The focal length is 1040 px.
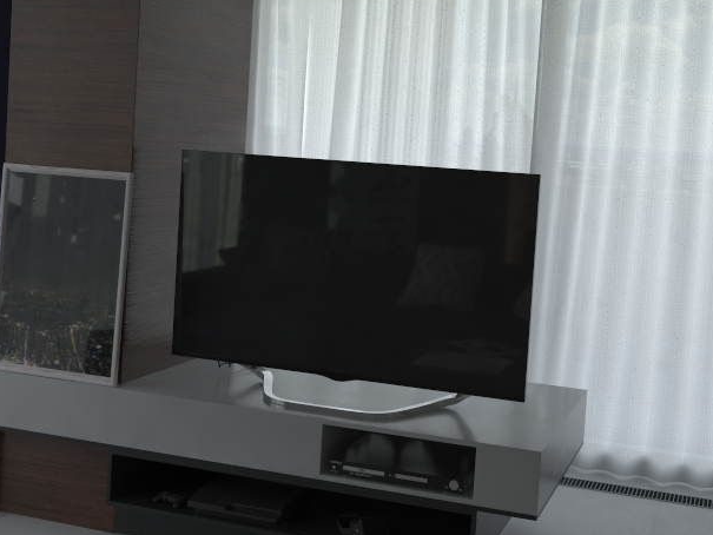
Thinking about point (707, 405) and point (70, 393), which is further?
point (707, 405)

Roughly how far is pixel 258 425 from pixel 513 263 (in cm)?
94

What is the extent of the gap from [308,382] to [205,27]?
1334 mm

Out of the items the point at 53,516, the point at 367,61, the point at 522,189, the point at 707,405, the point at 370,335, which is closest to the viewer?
the point at 522,189

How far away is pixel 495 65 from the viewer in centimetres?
448

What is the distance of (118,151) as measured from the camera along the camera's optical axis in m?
3.47

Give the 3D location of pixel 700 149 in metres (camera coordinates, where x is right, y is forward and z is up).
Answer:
(1.42, 4.20, 0.49)

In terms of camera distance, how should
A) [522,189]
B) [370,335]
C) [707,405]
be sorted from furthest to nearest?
1. [707,405]
2. [370,335]
3. [522,189]

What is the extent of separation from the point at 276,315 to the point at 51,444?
2.97ft

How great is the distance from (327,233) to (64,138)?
95cm

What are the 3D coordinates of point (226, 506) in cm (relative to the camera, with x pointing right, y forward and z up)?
(-41, 339, -75)

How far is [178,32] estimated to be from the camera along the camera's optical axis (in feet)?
11.9

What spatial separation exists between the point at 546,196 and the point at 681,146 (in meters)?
0.61

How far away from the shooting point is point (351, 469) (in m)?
3.21

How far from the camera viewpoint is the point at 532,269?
316 centimetres

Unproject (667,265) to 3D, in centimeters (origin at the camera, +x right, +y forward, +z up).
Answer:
(131, 431, 1)

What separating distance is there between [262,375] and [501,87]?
1736 mm

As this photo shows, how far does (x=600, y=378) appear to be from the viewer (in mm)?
4406

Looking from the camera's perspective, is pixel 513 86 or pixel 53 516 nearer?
pixel 53 516

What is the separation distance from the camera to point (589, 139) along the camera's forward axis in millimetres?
4393

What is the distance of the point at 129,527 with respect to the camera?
3577mm

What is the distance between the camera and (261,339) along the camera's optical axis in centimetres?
351
